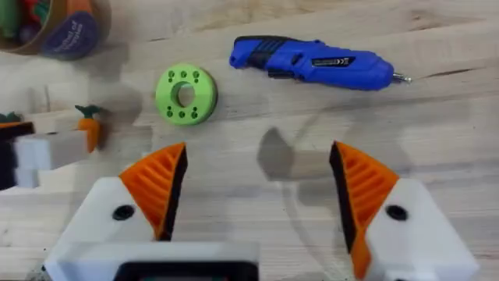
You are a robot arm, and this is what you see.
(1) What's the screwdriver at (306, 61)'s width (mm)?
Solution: 49mm
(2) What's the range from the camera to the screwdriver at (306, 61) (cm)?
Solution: 34.7cm
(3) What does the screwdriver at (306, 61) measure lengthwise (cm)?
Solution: 21.9cm
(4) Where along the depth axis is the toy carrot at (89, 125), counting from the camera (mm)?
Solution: 433mm
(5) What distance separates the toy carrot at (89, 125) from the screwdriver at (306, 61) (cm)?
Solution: 33.3cm
